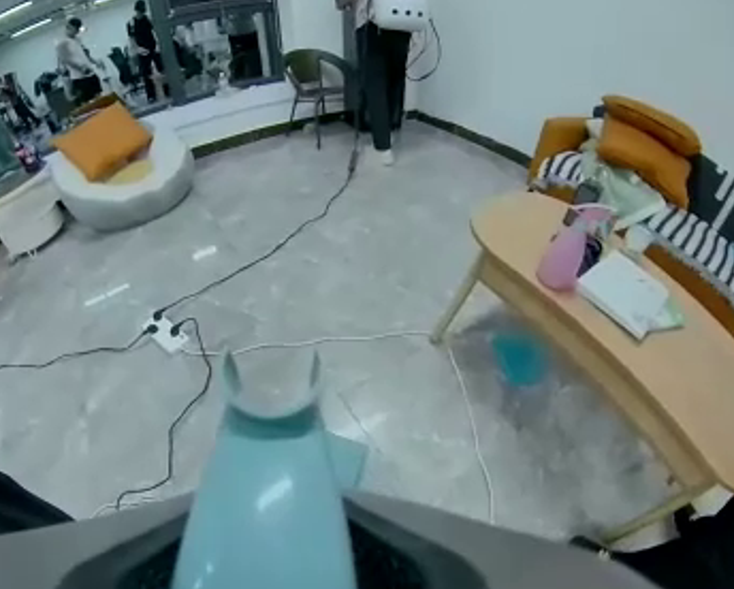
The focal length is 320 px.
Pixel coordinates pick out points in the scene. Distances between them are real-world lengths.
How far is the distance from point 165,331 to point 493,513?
1203 millimetres

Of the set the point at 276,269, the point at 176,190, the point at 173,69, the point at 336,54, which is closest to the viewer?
the point at 276,269

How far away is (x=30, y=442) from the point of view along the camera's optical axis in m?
0.646

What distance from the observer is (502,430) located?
932 millimetres

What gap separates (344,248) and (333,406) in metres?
0.765

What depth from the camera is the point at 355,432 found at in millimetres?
879

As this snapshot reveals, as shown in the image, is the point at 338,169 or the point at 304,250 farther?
the point at 338,169

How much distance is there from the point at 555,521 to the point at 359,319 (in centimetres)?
88.5

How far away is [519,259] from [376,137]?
1630 mm

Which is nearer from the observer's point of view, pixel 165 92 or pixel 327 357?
pixel 327 357

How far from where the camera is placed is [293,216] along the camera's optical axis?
1.644m

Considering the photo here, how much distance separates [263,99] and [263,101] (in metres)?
0.018

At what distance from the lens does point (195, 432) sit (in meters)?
0.803

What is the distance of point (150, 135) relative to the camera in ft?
5.544

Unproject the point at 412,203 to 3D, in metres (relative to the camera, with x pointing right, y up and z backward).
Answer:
(0.260, 0.497, -1.811)

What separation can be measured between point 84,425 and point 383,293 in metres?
1.190

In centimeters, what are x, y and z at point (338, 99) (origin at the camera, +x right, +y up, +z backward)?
(-18.4, 171.6, -266.8)

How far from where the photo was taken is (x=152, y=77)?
199.7 cm

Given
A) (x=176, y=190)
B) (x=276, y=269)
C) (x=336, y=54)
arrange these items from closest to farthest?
(x=276, y=269)
(x=176, y=190)
(x=336, y=54)

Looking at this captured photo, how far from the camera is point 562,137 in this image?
160.0cm

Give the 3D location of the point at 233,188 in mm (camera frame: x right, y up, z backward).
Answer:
(-797, 675, -1855)

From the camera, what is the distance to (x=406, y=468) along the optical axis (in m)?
0.822
